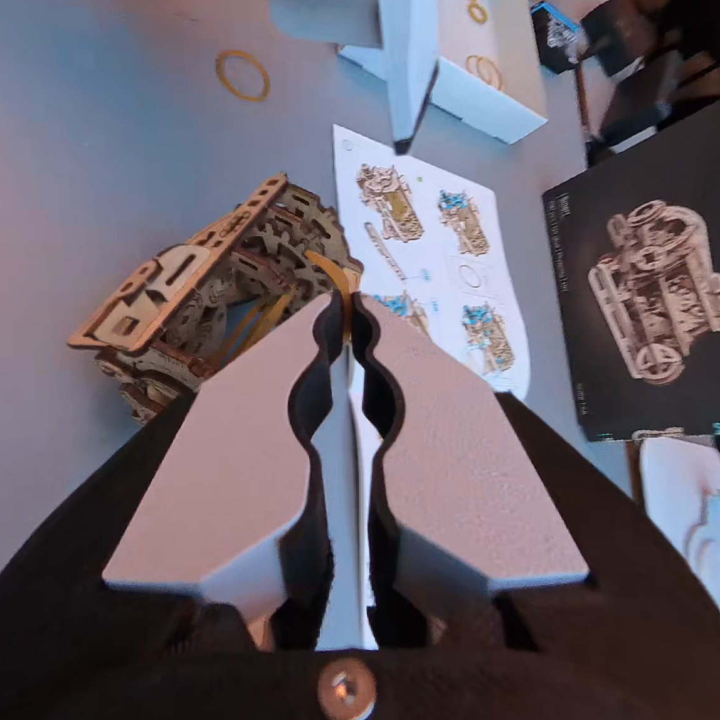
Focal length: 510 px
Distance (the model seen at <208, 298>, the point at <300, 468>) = 9.4 centimetres
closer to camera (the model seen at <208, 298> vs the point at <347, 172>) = the model seen at <208, 298>
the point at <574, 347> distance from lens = 37.5 centimetres
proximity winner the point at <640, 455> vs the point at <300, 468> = the point at <300, 468>
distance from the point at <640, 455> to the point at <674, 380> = 12.2 centimetres
